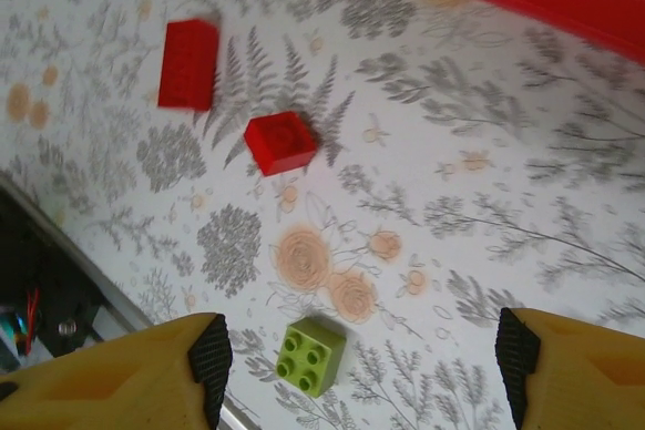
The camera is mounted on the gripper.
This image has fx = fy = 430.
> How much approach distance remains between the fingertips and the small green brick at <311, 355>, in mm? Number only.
109
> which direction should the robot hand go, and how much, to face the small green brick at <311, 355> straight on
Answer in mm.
left: 27 and down: 131
